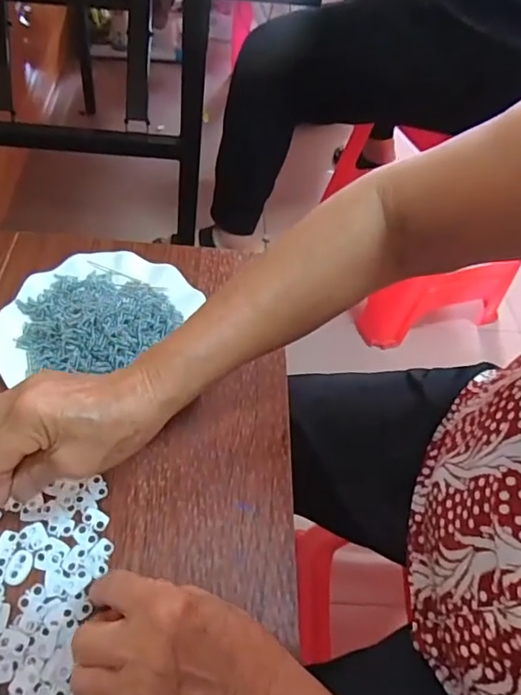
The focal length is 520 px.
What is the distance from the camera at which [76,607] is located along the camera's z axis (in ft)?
1.101

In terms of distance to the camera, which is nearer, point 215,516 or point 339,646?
point 215,516

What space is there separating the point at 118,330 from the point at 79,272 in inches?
3.90

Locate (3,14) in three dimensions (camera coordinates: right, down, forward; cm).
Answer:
(-35.1, -45.2, 65.3)

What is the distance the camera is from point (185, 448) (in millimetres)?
423

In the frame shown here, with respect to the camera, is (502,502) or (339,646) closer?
(502,502)

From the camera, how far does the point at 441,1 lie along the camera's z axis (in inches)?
33.35

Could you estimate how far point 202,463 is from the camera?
16.45 inches

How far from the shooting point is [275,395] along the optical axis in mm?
463

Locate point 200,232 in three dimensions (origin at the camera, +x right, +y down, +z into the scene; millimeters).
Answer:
(-157, -287, 1265)

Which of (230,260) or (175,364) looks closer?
(175,364)

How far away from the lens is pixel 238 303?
1.065 ft

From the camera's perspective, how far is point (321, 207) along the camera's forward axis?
0.333 metres

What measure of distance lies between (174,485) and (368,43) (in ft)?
2.852

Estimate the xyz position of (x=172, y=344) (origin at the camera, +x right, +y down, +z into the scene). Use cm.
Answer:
(-5.8, -0.2, 32.2)

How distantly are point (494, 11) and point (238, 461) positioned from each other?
818 millimetres

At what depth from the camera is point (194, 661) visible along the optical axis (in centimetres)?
27.9

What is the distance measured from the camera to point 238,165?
1149mm

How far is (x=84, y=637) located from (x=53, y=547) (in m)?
0.085

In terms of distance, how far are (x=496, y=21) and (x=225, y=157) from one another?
0.540 metres

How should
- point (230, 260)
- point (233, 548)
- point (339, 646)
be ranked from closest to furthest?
point (233, 548), point (230, 260), point (339, 646)

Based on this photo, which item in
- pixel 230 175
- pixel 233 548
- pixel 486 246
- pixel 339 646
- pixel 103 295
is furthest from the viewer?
pixel 230 175

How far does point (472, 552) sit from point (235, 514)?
0.164 meters
